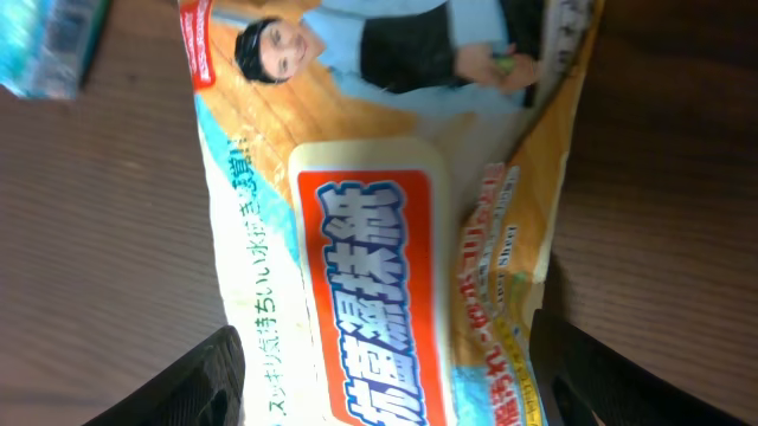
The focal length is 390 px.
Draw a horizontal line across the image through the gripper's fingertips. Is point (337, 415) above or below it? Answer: below
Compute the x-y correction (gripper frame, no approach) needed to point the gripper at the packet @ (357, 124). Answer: 0.4 centimetres left, 5.1 centimetres up
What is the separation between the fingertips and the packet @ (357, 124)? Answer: ~5.6 centimetres
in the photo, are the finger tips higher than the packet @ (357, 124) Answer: no
